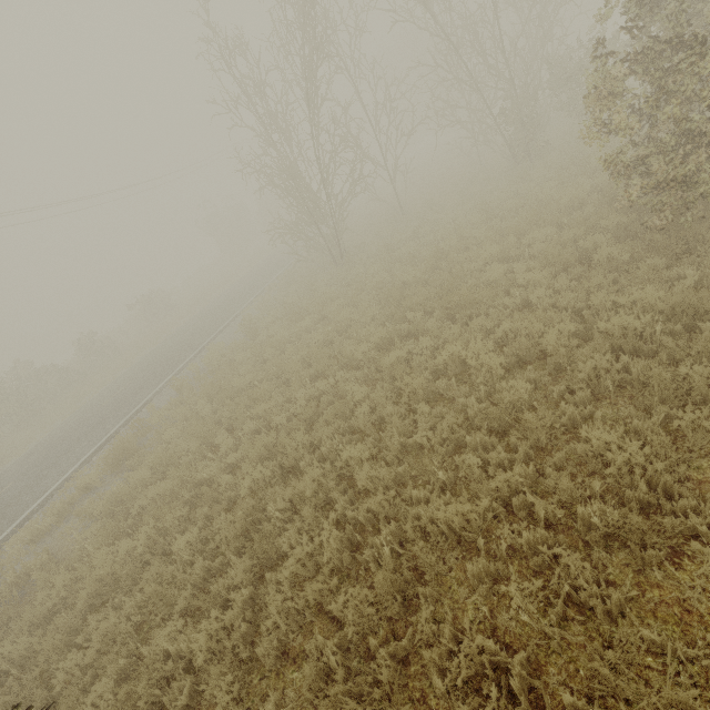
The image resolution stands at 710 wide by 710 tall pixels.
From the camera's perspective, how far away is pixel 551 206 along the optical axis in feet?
35.6

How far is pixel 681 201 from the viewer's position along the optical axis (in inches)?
259

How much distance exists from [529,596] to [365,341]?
606 cm

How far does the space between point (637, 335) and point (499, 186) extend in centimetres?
1299

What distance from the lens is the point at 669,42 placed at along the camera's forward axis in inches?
232

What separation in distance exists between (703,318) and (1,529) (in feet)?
55.5

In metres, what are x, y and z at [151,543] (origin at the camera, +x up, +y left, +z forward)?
(-3.45, 3.74, 6.52)

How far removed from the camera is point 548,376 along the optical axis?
18.8 feet

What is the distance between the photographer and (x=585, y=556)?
3.67 metres

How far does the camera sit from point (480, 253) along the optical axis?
33.8ft

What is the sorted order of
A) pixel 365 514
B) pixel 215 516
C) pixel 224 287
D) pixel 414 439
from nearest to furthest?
1. pixel 365 514
2. pixel 414 439
3. pixel 215 516
4. pixel 224 287

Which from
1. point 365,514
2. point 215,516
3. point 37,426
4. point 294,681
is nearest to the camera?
point 294,681

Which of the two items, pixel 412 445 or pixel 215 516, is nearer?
pixel 412 445

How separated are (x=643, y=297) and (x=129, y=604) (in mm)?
9793

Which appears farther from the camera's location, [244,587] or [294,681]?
[244,587]

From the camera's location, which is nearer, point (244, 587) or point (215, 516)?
point (244, 587)

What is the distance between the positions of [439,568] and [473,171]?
2240 cm

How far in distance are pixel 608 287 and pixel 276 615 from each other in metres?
7.33

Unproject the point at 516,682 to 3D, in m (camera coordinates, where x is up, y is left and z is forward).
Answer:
(-2.73, -1.34, 2.96)

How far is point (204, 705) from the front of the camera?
4172 millimetres

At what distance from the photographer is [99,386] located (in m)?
20.7

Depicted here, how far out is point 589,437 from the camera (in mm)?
4172
